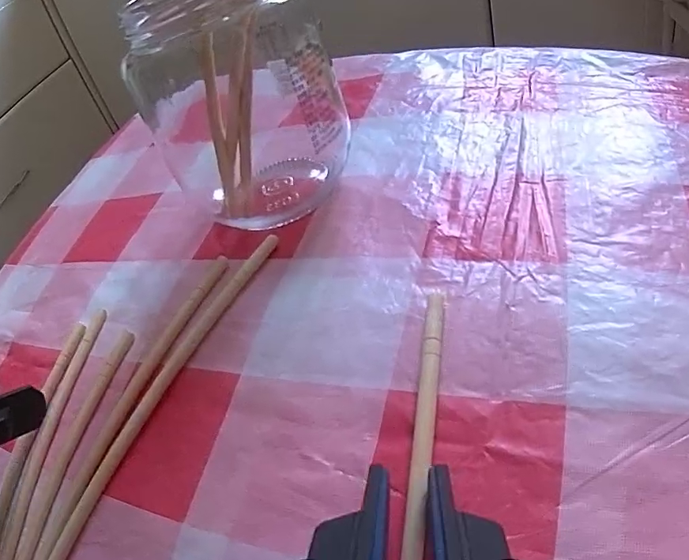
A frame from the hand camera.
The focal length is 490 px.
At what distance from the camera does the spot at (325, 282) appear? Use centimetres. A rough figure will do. Close to 19 centimetres.
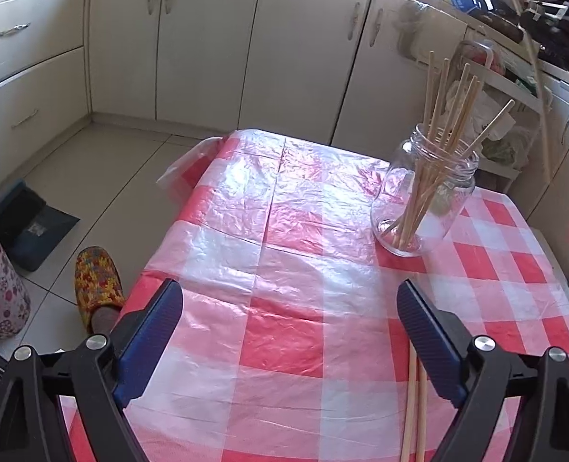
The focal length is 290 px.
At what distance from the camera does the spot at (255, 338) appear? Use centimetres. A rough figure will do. Close to 19 centimetres.
